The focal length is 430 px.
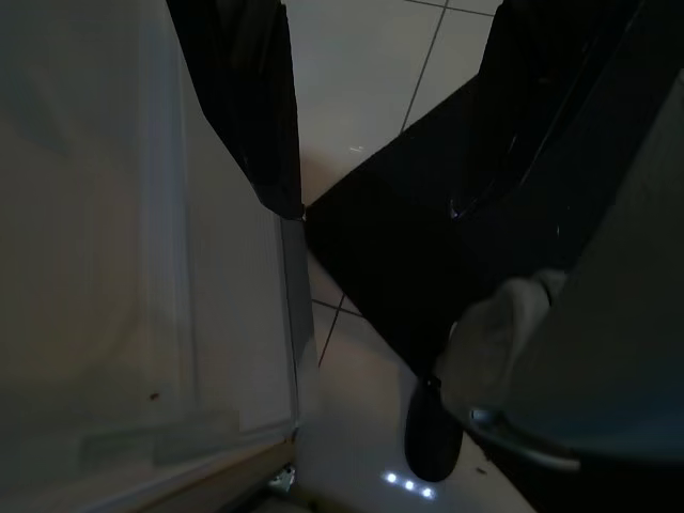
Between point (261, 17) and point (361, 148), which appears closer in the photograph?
point (261, 17)

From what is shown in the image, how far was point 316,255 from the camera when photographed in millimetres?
640

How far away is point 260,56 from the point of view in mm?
69

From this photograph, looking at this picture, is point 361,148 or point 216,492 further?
point 361,148

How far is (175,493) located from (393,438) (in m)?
0.394

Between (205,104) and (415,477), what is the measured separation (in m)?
0.588

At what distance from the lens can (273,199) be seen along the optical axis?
0.094 meters

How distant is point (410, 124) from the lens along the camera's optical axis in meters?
0.684

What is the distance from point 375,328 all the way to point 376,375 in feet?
0.215

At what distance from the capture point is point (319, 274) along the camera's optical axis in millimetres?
633

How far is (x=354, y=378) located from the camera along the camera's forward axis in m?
0.594

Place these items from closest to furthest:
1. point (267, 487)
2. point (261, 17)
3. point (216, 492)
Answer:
point (261, 17)
point (216, 492)
point (267, 487)

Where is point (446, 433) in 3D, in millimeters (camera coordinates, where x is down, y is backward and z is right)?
(222, -554, 137)

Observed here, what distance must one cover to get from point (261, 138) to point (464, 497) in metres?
0.599

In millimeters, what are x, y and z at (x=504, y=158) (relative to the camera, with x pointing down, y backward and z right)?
(-20, -80, 31)

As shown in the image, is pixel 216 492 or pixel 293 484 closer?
pixel 216 492

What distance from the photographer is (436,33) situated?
72.9 cm

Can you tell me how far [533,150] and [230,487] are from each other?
1.034ft

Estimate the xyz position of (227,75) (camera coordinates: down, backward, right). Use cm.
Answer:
(-3.0, -6.8, -1.8)

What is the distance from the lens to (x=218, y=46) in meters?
0.064

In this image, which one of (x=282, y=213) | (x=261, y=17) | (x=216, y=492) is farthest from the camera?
(x=216, y=492)

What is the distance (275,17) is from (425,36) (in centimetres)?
76.2

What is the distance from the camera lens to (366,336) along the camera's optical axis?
0.607 meters
